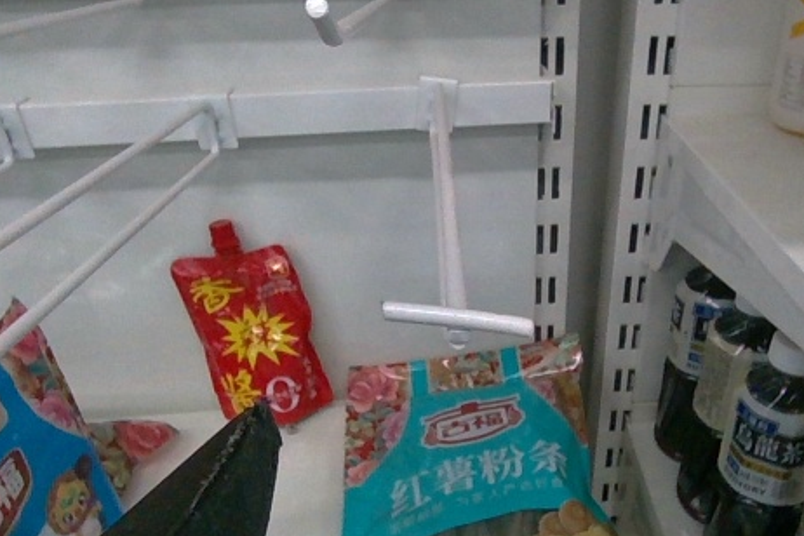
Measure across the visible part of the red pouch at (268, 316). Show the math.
Physical size ≈ 9.0 cm
Opposite edges: (201, 342), (309, 302)
Apparent size = √((309 - 201)² + (342 - 302)²) = 115 px
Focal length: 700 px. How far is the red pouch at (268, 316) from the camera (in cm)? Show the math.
Depth = focal length × physical size / apparent size = 700 × 9.0 / 115 = 54.8 cm
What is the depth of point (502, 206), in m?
0.549
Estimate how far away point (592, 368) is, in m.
0.687
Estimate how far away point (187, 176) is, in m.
0.451
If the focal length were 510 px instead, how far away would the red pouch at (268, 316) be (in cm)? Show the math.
Depth = focal length × physical size / apparent size = 510 × 9.0 / 115 = 39.9 cm
